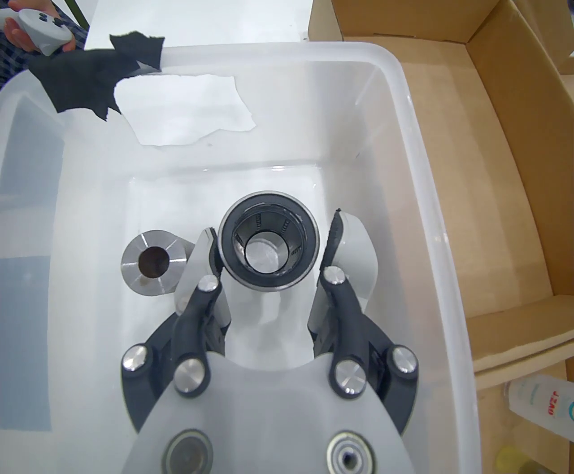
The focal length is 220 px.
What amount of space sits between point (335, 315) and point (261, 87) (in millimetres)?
120

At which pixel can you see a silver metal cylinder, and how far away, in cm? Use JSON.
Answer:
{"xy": [154, 262], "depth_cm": 12.9}

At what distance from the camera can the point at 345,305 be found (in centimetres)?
7.7

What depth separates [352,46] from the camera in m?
0.10

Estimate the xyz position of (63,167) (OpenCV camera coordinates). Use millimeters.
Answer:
(-172, -49, 163)

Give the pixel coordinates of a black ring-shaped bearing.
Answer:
[271, 283]

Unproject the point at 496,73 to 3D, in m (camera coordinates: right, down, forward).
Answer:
(0.247, -0.175, 0.211)

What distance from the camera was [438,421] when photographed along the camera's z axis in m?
0.08

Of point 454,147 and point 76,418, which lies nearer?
point 76,418

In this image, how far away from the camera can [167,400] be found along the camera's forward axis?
53 mm

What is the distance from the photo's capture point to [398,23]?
0.22 m

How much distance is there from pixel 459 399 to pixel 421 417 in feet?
0.10

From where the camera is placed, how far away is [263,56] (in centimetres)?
10.0

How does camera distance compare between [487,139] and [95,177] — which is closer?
[95,177]

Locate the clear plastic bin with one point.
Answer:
(416, 148)

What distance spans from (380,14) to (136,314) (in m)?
0.37

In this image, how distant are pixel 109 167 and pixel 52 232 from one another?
0.07 m

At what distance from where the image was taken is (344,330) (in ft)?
0.23

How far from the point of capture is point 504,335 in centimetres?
12.4
